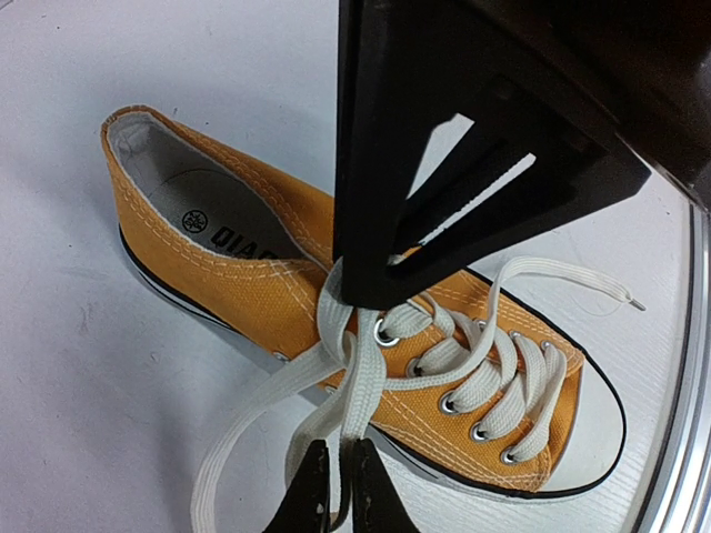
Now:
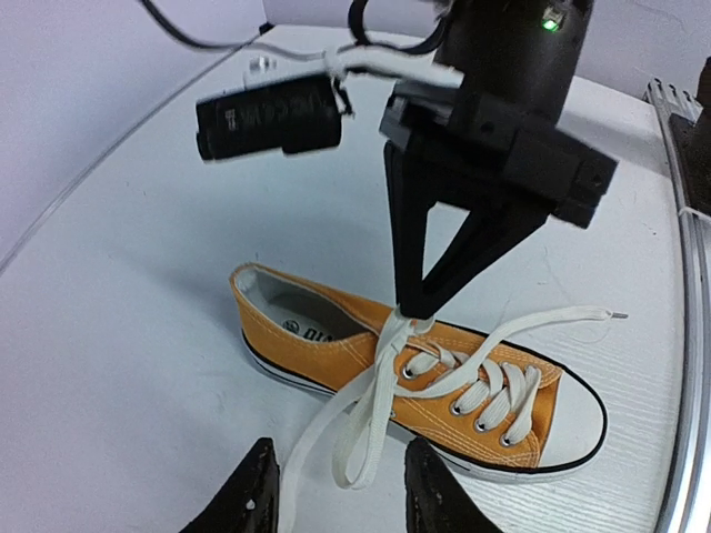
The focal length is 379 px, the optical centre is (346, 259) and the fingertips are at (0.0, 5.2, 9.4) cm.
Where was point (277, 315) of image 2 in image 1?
[174, 203]
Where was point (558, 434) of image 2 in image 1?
[575, 451]
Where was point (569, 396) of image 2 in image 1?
[590, 397]
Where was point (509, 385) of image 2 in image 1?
[525, 373]
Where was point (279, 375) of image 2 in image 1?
[168, 297]
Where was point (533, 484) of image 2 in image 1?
[519, 505]
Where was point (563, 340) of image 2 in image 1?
[569, 303]
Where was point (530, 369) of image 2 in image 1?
[550, 348]
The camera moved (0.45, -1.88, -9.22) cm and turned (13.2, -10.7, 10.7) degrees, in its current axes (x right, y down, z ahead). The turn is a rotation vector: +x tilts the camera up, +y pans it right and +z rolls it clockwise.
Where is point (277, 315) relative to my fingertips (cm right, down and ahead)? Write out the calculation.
In image 1: (174, 203)
Lens distortion: too large to triangulate
Depth ≈ 25.7 cm
Right of the camera ≈ -4.8 cm
Down from the camera ≈ 3.9 cm
Offset = (right, down, depth) − fingertips = (-4.8, 3.9, 25.7) − (0.0, 5.2, 9.4) = (-4.8, -1.3, 16.3) cm
Between the fingers? no
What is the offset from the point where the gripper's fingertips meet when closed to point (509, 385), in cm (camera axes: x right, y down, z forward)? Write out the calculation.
In image 1: (525, 373)
Lens distortion: significant, but it mostly cancels in the depth
Corrected for the turn = (525, 373) rotated by (-13.2, 10.7, -10.7) degrees = (679, 447)
Disparity in x = 679 − 509 = 170 px
Pixels from centre = 679 − 346 = 333 px
Depth = (focal length × move right − pixels from centre × move ahead) / disparity = (379 × 0.45 − 333 × (-9.22)) / 170 = (170.55 − (-3070.26)) / 170 = 3240.81 / 170 = 19.1 cm
Right of the camera ≈ 9.2 cm
Down from the camera ≈ 7.1 cm
Offset = (right, down, depth) − fingertips = (9.2, 7.1, 19.1) − (0.0, 5.2, 9.4) = (9.2, 1.9, 9.7) cm
Between the fingers? no
